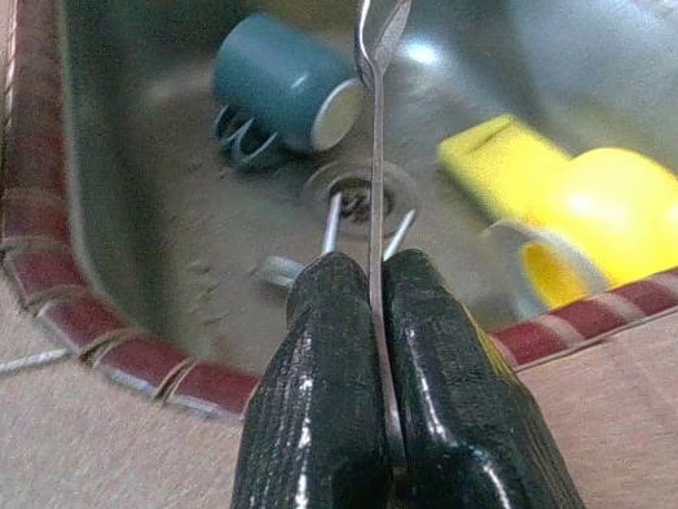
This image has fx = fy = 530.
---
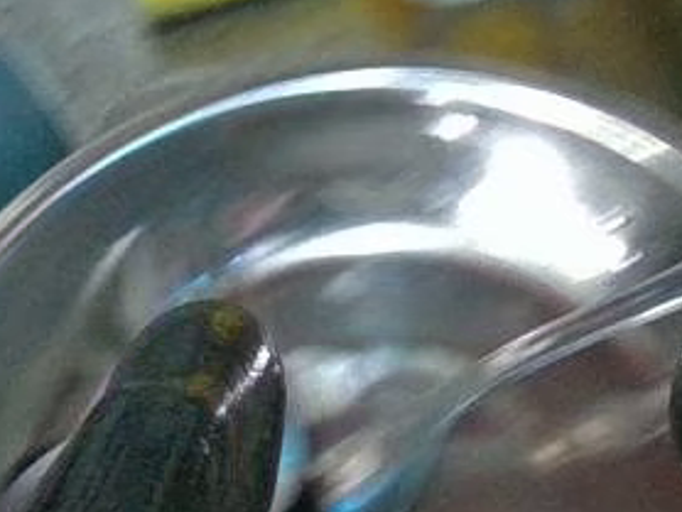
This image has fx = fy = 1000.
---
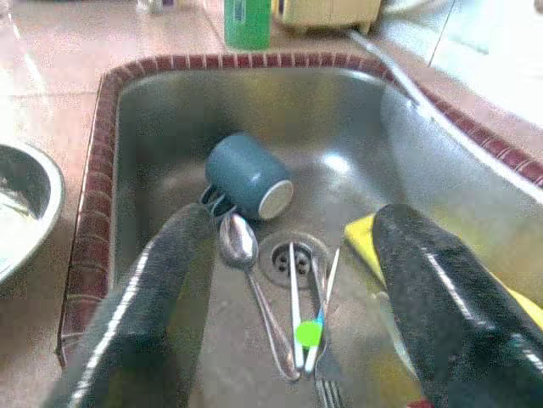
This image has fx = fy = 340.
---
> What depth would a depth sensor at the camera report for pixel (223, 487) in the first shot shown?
about 104 mm
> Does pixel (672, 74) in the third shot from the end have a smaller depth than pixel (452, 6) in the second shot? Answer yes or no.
yes
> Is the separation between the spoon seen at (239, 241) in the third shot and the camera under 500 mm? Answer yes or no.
yes
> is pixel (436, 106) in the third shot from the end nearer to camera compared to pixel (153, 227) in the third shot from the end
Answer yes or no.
no
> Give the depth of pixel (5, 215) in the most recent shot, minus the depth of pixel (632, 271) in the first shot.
-50 mm
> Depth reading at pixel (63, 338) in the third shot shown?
about 138 mm
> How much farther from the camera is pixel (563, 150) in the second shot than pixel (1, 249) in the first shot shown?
29 mm
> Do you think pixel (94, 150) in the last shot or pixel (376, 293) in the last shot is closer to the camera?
pixel (94, 150) in the last shot
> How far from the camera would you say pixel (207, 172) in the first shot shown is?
about 383 mm
